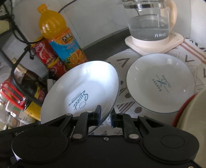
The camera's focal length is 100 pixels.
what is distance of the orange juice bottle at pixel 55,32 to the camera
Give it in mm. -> 220 millimetres or so.
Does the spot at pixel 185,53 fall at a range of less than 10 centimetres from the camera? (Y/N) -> N.
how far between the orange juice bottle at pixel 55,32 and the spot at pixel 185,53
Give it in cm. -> roughly 43 centimetres
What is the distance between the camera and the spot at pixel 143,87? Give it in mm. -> About 229 millimetres.
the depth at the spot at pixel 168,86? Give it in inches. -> Roughly 8 inches from the viewpoint.
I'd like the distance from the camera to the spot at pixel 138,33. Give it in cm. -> It's 26 centimetres away.
